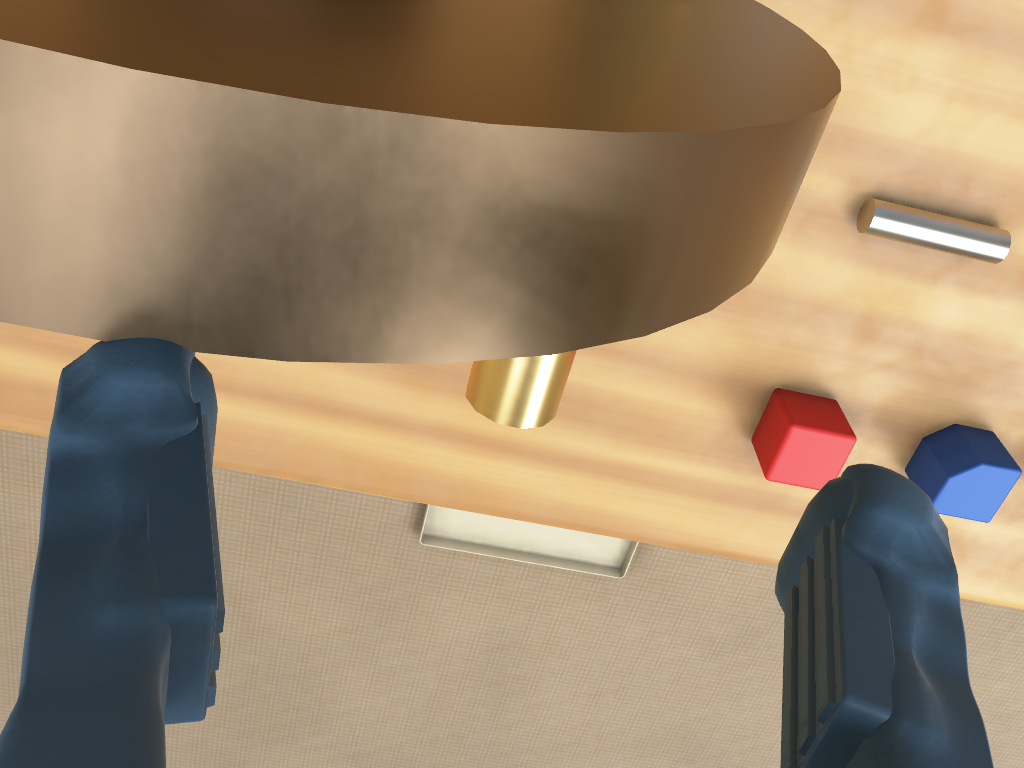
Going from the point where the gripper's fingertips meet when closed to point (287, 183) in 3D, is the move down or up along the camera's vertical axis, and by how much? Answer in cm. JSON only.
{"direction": "up", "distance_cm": 3.1}

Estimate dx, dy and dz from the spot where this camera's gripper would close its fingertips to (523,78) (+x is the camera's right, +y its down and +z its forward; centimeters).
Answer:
(0.1, -4.8, -0.4)

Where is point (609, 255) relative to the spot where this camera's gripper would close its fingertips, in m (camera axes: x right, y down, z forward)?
(0.012, -0.027, -0.002)

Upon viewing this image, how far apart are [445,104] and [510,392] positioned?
20.8 centimetres

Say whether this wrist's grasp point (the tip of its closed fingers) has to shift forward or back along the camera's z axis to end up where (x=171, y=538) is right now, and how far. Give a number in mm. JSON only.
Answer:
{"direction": "back", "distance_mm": 35}

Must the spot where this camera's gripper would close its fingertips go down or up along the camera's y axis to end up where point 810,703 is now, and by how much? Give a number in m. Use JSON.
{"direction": "down", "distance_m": 0.022}

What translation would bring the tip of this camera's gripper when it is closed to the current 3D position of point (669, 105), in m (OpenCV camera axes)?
(0.020, -0.046, 0.002)

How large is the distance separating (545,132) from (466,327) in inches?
0.98

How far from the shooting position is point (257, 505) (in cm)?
161.1

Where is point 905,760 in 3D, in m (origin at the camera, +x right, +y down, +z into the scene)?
(0.035, 0.034, 0.087)

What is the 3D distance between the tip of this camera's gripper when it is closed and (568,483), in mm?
474

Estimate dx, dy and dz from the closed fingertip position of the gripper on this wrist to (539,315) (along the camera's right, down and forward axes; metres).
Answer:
(0.003, -0.019, -0.003)

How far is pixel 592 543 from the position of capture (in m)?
1.662

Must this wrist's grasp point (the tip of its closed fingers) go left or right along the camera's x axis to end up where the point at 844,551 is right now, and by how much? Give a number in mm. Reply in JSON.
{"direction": "right", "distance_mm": 37}

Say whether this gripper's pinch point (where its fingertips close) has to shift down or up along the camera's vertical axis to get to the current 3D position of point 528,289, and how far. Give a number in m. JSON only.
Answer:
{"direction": "up", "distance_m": 0.022}

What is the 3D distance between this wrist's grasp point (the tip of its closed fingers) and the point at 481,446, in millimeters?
456

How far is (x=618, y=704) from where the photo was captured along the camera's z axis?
6.213ft

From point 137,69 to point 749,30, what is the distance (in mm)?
132

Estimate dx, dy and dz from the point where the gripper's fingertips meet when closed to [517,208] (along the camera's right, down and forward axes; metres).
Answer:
(0.000, -0.030, -0.014)

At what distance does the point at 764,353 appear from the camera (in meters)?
0.544
